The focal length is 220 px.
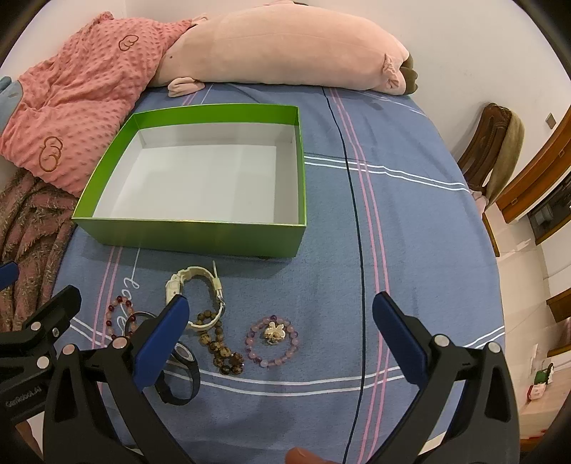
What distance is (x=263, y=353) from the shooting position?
0.20 meters

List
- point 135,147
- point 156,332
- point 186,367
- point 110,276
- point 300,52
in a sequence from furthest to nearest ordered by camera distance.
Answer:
point 300,52 → point 135,147 → point 110,276 → point 186,367 → point 156,332

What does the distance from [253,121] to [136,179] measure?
204mm

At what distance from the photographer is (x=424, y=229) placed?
293 millimetres

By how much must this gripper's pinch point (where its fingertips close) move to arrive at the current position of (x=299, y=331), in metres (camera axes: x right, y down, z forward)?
(0.017, 0.069, 0.089)

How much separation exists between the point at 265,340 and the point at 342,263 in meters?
0.13

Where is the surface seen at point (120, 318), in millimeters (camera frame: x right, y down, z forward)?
(-194, 103, 196)

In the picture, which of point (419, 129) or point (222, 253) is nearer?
point (222, 253)

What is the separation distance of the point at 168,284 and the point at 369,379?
0.24 m

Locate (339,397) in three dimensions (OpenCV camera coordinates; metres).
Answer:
(0.063, 0.180, 0.184)

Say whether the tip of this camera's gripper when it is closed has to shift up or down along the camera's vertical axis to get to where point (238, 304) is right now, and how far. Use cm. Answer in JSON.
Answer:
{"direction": "down", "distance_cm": 4.1}

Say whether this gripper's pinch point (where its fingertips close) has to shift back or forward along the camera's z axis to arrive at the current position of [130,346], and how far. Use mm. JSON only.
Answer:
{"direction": "back", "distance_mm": 70}

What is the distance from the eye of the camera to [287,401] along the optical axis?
7.10 inches

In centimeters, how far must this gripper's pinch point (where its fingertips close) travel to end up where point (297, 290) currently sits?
11.5

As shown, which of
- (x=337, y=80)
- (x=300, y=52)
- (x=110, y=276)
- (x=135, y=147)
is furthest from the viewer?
(x=337, y=80)

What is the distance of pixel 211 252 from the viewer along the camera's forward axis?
0.785 ft

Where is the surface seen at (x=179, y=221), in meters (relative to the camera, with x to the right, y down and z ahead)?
(-0.089, -0.010, 0.177)

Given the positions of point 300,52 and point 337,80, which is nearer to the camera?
point 300,52

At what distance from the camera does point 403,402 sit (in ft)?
0.58

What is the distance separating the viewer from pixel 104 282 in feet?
0.69

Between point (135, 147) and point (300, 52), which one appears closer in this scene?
point (135, 147)

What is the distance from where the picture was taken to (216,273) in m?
0.24

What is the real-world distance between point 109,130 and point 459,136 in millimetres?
1335

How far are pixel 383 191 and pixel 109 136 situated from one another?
491mm

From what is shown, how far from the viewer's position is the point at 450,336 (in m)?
0.22

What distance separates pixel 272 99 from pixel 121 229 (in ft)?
1.25

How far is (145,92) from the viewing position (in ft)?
1.32
